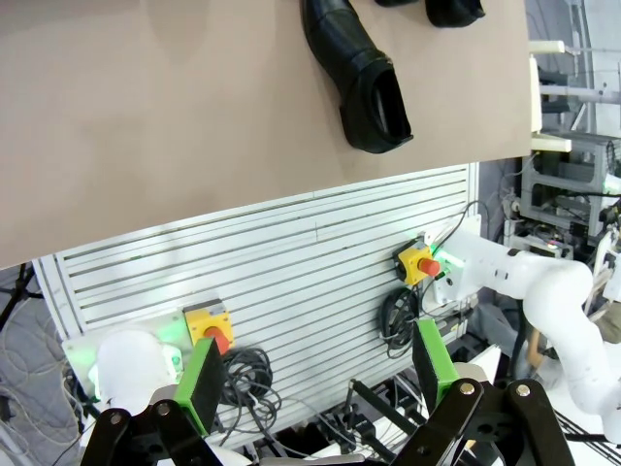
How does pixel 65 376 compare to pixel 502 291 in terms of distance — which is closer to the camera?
pixel 502 291

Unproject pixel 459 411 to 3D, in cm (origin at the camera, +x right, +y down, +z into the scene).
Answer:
(4.3, 5.1, 8.9)

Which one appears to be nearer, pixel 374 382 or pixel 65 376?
pixel 374 382

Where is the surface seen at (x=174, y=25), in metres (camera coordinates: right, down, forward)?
(-0.171, -0.260, 0.353)

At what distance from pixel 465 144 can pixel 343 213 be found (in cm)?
29.3

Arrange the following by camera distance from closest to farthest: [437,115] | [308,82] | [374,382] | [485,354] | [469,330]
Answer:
[308,82], [437,115], [374,382], [485,354], [469,330]

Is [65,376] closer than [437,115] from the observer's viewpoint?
No

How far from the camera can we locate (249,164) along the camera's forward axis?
45.7cm

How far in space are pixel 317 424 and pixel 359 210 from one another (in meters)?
0.556

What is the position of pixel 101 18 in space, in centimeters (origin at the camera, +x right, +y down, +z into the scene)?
(-25.3, -26.1, 30.5)

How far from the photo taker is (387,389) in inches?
37.56

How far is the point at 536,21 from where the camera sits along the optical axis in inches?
87.23

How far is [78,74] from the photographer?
12.34 inches

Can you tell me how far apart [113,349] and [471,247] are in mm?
814

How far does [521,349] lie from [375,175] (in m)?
2.196

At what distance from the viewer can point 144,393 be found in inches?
16.50

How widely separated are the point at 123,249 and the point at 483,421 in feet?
1.873

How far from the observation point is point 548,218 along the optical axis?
2.133 m

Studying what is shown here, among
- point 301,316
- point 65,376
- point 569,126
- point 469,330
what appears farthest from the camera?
point 569,126

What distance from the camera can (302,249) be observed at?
0.698 metres

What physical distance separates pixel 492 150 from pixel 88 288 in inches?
33.81

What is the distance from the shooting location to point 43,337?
42.59 inches

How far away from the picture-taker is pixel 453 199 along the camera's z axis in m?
0.885
